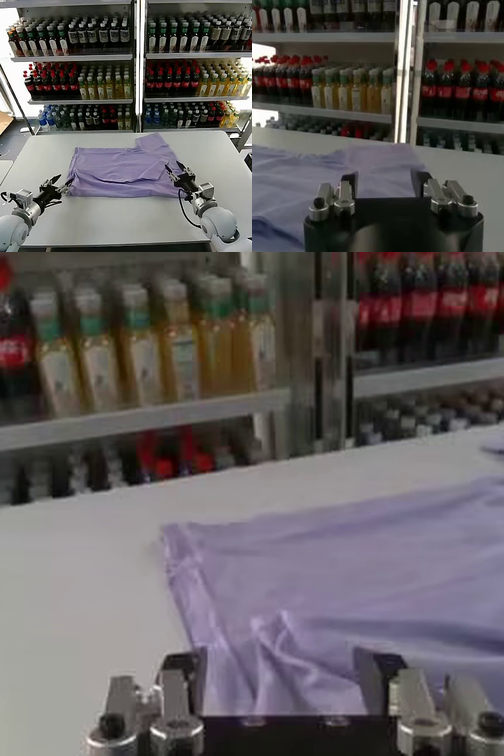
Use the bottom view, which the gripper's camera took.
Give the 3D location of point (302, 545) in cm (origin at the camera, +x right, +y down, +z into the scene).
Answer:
(3.7, 3.1, 41.9)

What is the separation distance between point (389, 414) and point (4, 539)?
1.036m

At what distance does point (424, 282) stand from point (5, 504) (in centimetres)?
88.9

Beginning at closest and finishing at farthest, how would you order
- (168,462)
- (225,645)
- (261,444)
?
1. (225,645)
2. (168,462)
3. (261,444)

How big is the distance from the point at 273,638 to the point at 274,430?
902 millimetres

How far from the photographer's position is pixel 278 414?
1.161m

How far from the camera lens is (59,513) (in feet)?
1.609

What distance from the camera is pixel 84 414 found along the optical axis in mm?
999

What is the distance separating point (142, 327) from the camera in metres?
0.991

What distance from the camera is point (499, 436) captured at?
1.969ft

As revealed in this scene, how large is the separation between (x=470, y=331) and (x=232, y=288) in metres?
0.498

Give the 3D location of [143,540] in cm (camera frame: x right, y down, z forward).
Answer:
(-8.3, 2.8, 43.9)

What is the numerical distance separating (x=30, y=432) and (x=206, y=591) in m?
0.709

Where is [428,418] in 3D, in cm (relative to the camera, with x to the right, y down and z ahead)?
(39.0, -18.8, 128.5)

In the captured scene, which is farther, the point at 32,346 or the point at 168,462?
the point at 168,462

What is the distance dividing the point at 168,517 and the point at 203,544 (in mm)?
56

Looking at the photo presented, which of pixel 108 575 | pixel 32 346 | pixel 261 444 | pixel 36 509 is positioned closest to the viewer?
pixel 108 575

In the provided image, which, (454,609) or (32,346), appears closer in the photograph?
(454,609)

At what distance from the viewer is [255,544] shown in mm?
424

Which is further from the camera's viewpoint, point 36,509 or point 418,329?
point 418,329

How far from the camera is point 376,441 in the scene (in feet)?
4.117

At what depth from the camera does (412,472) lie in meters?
0.526

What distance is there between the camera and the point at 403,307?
113.1 cm
